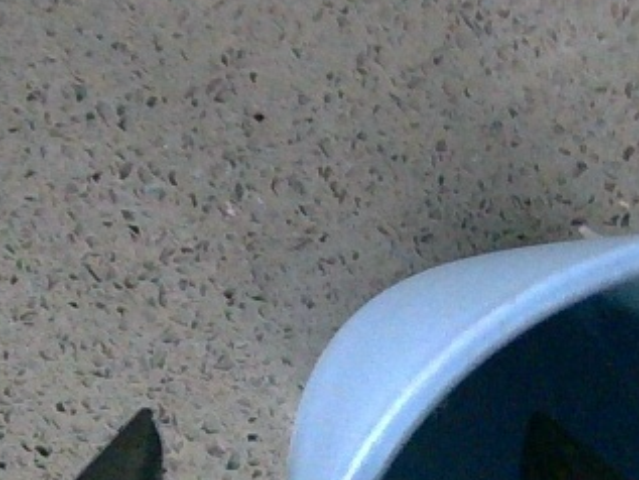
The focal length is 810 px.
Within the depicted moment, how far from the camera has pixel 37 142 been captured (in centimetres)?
16.5

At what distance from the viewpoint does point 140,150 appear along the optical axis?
167mm

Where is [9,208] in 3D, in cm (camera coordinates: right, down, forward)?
(-6.5, -0.7, 16.4)

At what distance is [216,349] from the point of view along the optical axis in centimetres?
16.8

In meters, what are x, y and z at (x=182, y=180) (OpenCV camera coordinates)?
(-0.029, -0.012, 0.168)

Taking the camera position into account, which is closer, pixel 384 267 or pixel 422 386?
pixel 422 386

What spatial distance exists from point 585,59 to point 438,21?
0.033 metres

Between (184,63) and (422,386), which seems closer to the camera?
(422,386)

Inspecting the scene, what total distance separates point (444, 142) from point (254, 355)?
0.061m

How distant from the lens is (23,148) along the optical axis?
0.165 m

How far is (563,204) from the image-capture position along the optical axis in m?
0.177

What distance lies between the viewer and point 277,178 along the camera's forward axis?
17.0 cm

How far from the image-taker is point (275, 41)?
0.171 metres

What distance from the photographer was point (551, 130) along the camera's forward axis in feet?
0.582

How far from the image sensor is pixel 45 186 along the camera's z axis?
0.541ft

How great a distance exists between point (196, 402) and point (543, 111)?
0.096 metres

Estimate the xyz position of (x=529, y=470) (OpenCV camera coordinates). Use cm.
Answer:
(2.5, 2.8, 9.8)

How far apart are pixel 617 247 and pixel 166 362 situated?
117 millimetres

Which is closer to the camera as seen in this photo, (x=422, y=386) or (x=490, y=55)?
(x=422, y=386)

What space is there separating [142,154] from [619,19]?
107 millimetres

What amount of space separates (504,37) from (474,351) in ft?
0.417
